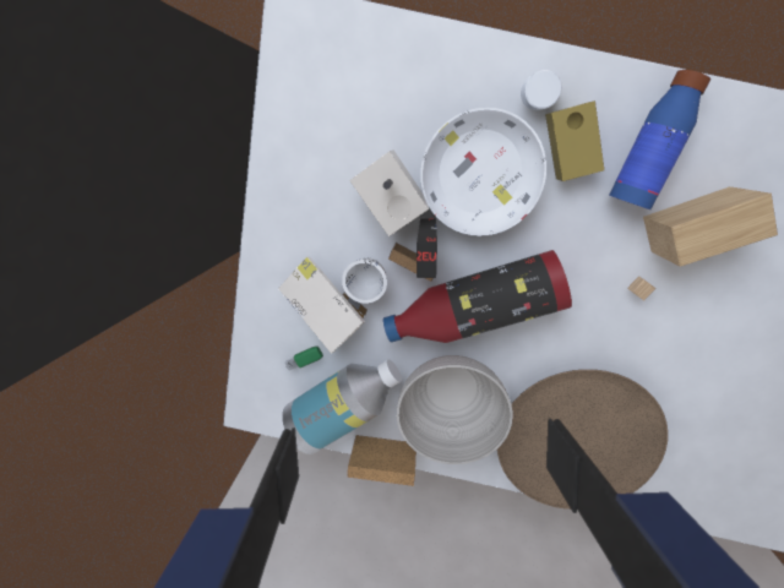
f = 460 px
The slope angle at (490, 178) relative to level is 0 deg.
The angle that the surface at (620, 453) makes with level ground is 0 deg.
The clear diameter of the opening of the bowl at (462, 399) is 123 mm.
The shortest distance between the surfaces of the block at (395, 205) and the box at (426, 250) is 9 mm.
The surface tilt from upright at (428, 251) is 90 deg.
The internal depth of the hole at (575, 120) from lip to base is 9 mm.
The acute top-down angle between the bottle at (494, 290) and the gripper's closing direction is 18 deg.
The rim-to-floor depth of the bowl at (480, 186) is 26 mm.
